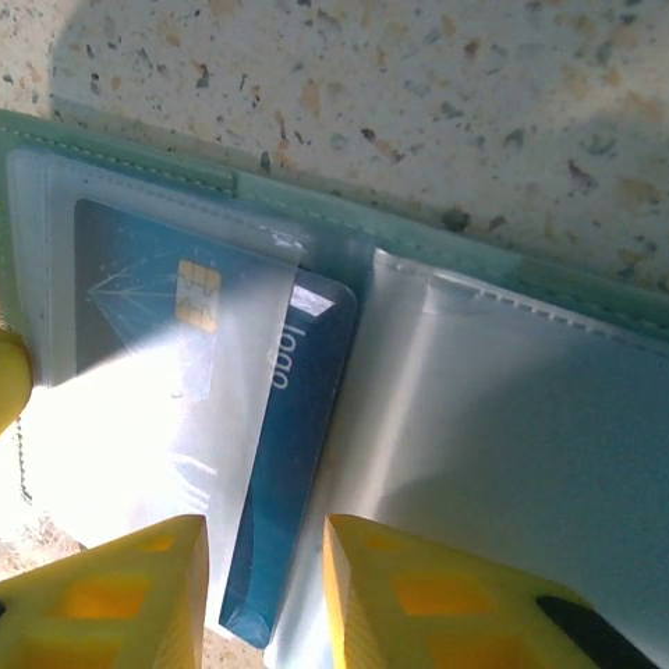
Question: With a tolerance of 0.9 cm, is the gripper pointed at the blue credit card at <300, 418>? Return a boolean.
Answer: false

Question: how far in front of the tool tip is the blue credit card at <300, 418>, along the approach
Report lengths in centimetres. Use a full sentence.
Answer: Along where the gripper points, the separation between its tips and the blue credit card at <300, 418> is 0.9 cm.

